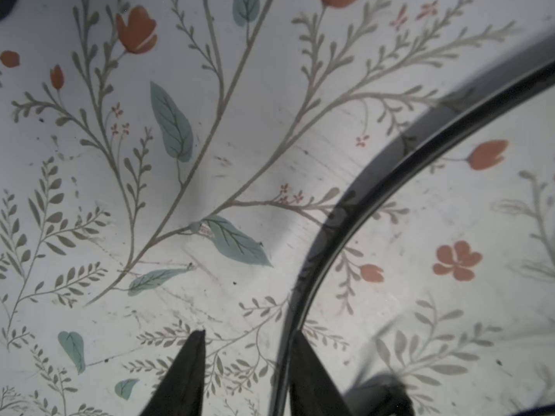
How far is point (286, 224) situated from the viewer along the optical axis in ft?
0.37

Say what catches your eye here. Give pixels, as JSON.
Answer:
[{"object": "thick black cable", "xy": [358, 211]}]

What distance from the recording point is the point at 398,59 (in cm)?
9.1

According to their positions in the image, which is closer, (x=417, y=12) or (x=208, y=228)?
(x=417, y=12)

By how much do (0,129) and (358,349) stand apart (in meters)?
0.20

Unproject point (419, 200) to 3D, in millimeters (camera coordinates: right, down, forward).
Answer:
(53, -3, 106)

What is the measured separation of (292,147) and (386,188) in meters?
0.04

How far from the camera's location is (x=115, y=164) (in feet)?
0.36

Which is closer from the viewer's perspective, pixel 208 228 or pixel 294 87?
pixel 294 87

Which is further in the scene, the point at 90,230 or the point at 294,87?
the point at 90,230

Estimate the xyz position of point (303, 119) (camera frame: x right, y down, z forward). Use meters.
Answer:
(0.009, -0.031, 0.099)

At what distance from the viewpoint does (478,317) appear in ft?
0.39

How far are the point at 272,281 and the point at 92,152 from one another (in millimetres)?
99

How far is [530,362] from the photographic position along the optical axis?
0.410 feet

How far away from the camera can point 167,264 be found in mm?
126

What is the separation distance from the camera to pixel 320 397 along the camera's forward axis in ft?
0.23

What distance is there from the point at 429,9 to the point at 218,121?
7.8cm

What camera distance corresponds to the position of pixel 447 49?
0.293 feet
